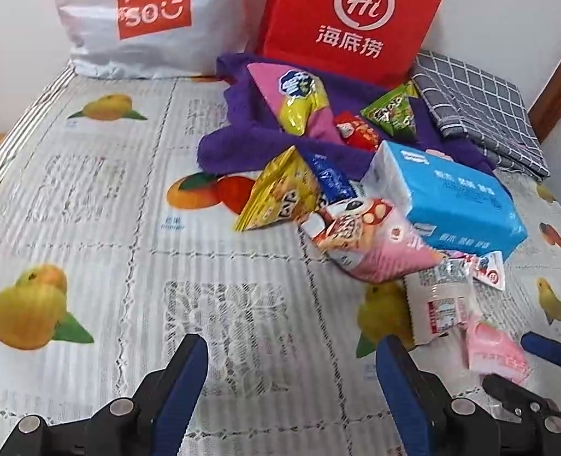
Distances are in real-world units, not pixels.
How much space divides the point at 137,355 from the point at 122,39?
0.357 meters

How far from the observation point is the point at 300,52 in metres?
0.424

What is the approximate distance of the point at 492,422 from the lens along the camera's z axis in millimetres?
57

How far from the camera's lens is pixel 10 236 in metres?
0.188

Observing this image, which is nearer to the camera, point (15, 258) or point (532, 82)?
point (15, 258)

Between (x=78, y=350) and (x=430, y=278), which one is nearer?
(x=78, y=350)

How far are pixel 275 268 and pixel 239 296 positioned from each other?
0.115 ft

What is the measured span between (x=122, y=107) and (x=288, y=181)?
8.83 inches

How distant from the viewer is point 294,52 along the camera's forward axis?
42.4 cm

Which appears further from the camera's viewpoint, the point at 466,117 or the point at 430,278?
the point at 466,117

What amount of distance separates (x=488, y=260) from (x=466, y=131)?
0.238 meters

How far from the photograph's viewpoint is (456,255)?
0.264 m

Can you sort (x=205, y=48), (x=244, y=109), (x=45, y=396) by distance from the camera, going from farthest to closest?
(x=205, y=48)
(x=244, y=109)
(x=45, y=396)

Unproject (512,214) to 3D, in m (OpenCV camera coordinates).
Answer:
(0.222, -0.017, 0.267)

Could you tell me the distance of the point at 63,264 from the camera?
0.188 meters

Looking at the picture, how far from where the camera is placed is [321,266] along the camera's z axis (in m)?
0.242

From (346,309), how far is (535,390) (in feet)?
0.641

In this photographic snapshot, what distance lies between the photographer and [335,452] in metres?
0.151

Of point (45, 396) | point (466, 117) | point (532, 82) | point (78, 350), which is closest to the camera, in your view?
point (45, 396)

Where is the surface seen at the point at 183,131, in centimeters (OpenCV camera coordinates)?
(-9.5, -9.5, 31.3)

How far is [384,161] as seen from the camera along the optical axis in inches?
11.01

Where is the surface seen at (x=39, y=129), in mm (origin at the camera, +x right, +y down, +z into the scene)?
(-248, -107, 270)

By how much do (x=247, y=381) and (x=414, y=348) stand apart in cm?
11.8
